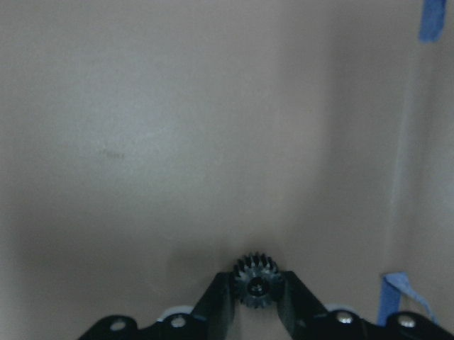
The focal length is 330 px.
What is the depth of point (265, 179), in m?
0.150
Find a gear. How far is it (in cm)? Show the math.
Location: (259, 281)
Opposite edges: (245, 255), (267, 305)
Size in pixels = sqrt((267 - 245)^2 + (305 - 255)^2) = 55 px
Actual size: about 2.4 cm
Depth = focal length * actual size / size in pixels = 330 * 2.4 / 55 = 14.4 cm
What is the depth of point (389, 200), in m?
0.154
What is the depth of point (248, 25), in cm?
13.5
